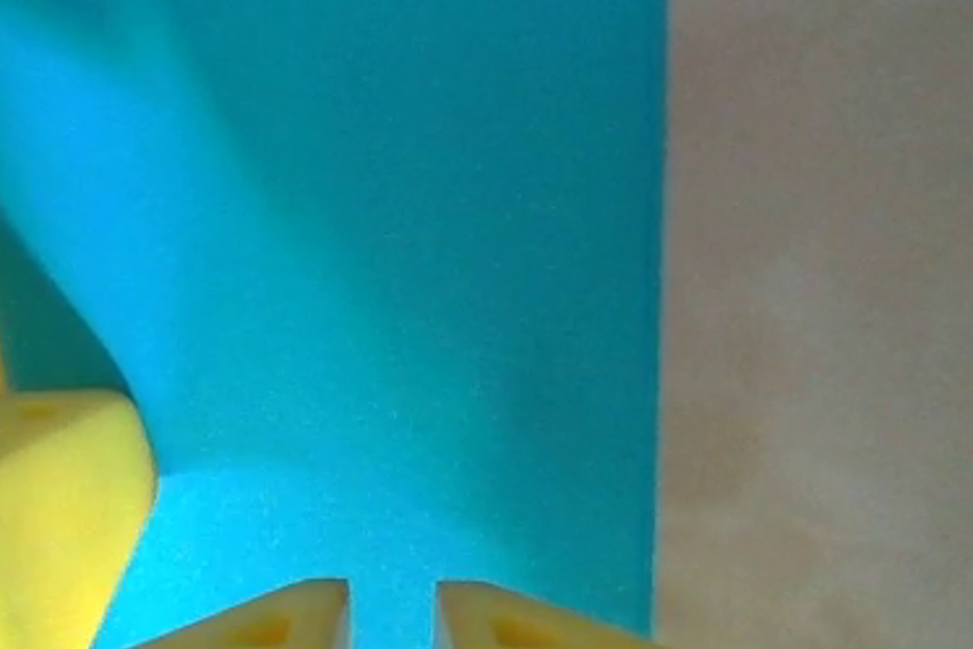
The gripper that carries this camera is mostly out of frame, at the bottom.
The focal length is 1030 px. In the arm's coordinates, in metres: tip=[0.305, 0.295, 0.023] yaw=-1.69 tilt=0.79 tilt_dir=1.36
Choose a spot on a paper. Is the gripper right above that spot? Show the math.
Paper: at (311, 24)
Where the gripper would land: (485, 565)
Gap right in the picture ≈ -0.022 m
Gap up in the picture ≈ 0.051 m
Picture right, in the arm's axes = (cos(yaw), sin(yaw)) = (cos(-1.69), sin(-1.69)) = (-0.119, -0.993)
Picture up, in the arm's axes = (-sin(yaw), cos(yaw)) = (0.993, -0.119)
Move = gap right × picture right + gap up × picture up = -0.022 × (-0.119, -0.993) + 0.051 × (0.993, -0.119) = (0.053, 0.016) m
Goal = tip + move = (0.305, 0.295) + (0.053, 0.016) = (0.358, 0.311) m
Distance to move = √(0.053² + 0.016²) = 0.055 m
Lined up (within 0.02 m)? 0.055 ≥ 0.02, so no
